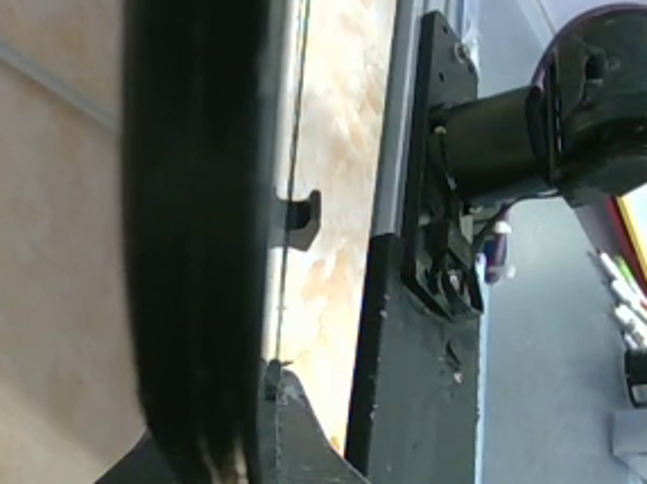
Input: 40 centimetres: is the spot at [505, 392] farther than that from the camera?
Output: Yes
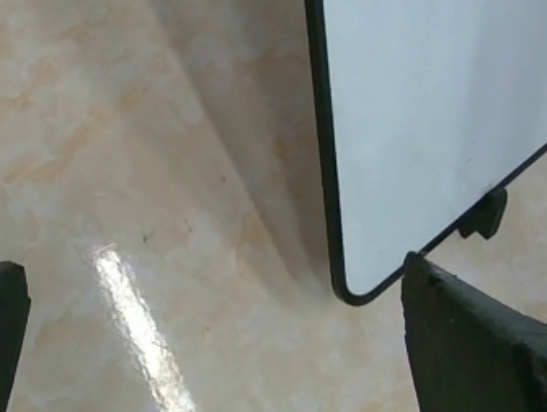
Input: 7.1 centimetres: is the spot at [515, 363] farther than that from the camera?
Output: Yes
